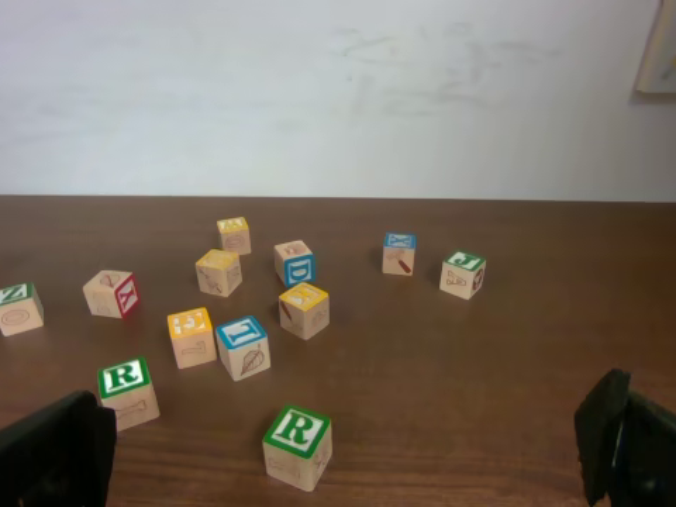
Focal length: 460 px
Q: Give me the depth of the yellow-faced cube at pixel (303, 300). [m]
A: The yellow-faced cube at pixel (303, 300) sits about 0.369 m away.
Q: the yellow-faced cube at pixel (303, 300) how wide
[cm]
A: Around 3.9 cm across.
